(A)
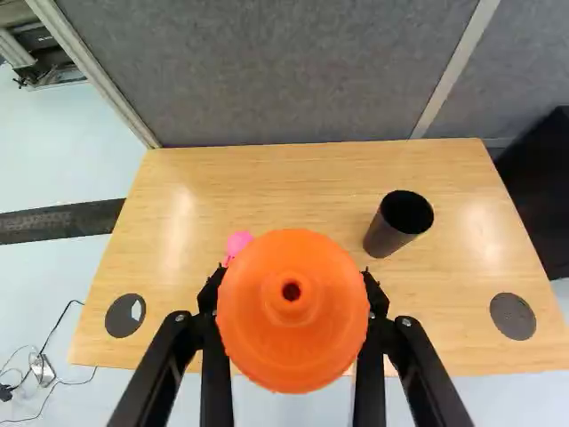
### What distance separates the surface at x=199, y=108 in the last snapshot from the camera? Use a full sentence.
The distance between the lens and the surface at x=199, y=108 in the last snapshot is 59.6 cm.

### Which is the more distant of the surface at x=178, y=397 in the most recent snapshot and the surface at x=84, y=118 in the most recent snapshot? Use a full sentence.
Comparing how far the surface at x=178, y=397 in the most recent snapshot and the surface at x=84, y=118 in the most recent snapshot are from the camera, the farther is the surface at x=84, y=118 in the most recent snapshot.

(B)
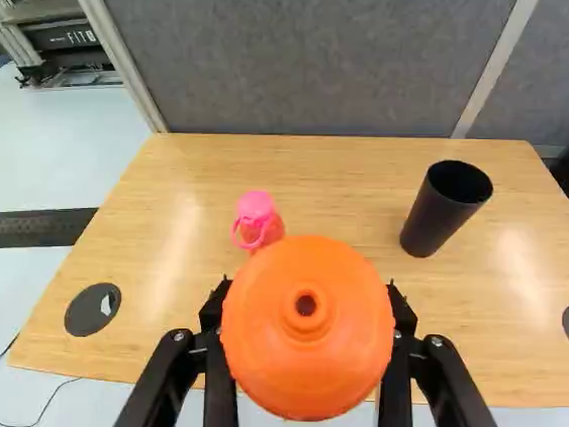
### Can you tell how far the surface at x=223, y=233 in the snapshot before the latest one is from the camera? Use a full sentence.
In camera coordinates, the surface at x=223, y=233 in the snapshot before the latest one has a depth of 55.0 cm.

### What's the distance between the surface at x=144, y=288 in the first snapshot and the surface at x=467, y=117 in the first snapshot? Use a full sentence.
Measured point to point, the surface at x=144, y=288 in the first snapshot and the surface at x=467, y=117 in the first snapshot are 99.8 cm apart.

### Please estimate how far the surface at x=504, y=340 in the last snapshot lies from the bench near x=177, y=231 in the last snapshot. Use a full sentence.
The surface at x=504, y=340 in the last snapshot and the bench near x=177, y=231 in the last snapshot are 61.9 cm apart.

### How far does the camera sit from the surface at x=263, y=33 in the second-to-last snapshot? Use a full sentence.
Seen from the camera, the surface at x=263, y=33 in the second-to-last snapshot lies at a depth of 44.3 cm.

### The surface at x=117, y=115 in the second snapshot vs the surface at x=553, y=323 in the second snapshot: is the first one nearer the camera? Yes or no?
No.

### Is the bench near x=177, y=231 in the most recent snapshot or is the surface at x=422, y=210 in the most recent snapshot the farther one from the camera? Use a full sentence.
Of the bench near x=177, y=231 in the most recent snapshot and the surface at x=422, y=210 in the most recent snapshot, the camera is farther from the bench near x=177, y=231 in the most recent snapshot.

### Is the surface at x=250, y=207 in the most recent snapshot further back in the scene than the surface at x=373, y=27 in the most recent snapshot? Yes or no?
No.

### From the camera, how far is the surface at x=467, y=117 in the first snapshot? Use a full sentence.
The surface at x=467, y=117 in the first snapshot sits 62.0 cm from the camera.

